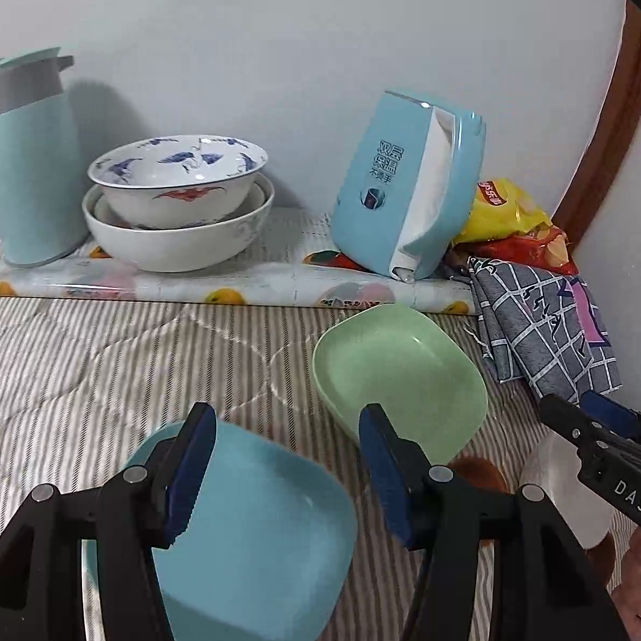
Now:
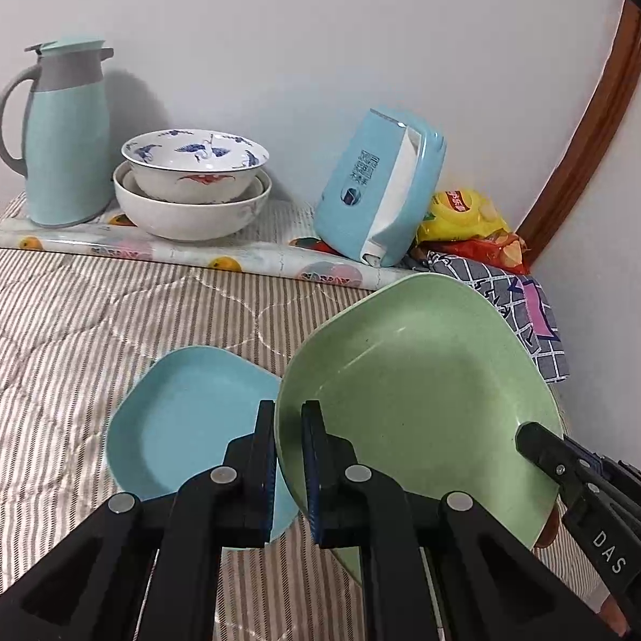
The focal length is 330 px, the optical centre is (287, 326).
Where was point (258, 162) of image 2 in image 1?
[256, 165]
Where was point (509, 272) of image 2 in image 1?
[557, 273]
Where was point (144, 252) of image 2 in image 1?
[126, 291]
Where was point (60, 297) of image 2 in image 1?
[36, 353]
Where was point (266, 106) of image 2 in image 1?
[260, 100]
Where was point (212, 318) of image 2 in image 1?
[212, 369]
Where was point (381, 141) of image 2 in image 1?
[403, 128]
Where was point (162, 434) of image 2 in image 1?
hidden
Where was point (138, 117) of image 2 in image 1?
[113, 130]
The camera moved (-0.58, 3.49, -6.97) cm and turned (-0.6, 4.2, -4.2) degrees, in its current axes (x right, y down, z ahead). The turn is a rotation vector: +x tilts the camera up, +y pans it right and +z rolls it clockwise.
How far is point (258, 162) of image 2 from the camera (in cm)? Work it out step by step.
Match in image 1: (256, 165)
Lens distortion: too large to triangulate
Estimated depth: about 37.2 cm
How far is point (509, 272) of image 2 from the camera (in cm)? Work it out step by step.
Match in image 1: (557, 273)
Lens distortion: too large to triangulate
Estimated depth: about 42.1 cm
